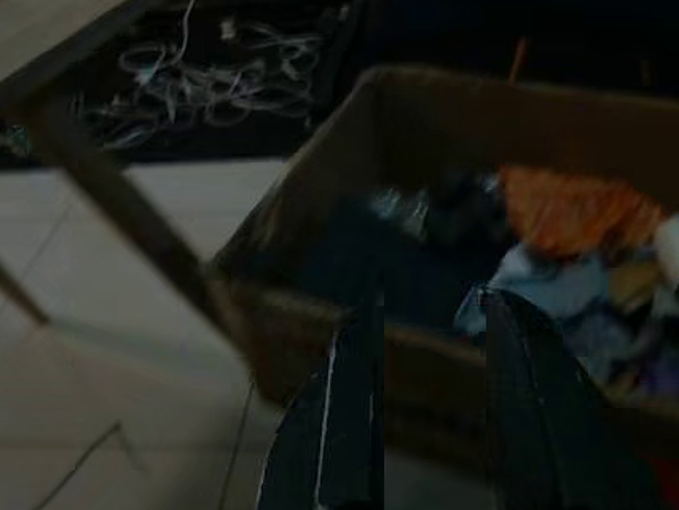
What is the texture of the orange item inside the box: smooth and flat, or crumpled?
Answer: Crumpled
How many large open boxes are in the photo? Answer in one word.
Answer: One
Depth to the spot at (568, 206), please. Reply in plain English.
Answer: Somewhere near 55.6 cm.
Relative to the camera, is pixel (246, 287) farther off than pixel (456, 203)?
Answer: no
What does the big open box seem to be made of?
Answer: Brown cardboard
